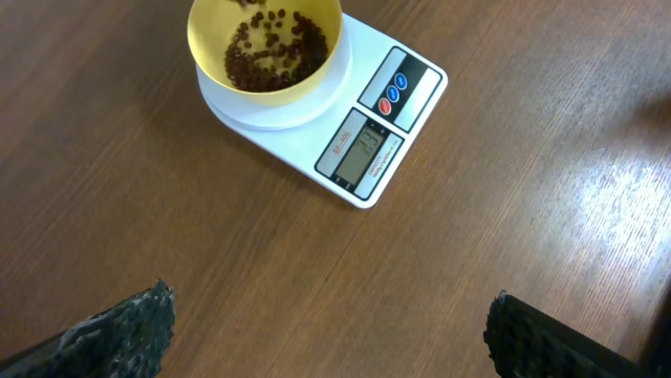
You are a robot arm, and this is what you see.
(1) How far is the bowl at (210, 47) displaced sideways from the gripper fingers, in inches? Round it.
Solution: 4 inches left.
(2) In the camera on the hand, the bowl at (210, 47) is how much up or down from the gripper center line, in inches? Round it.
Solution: 2 inches up.
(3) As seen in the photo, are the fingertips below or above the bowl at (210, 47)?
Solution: Below.
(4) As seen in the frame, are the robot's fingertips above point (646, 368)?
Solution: Yes.
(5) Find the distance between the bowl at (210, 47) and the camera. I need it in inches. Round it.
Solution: Roughly 11 inches.
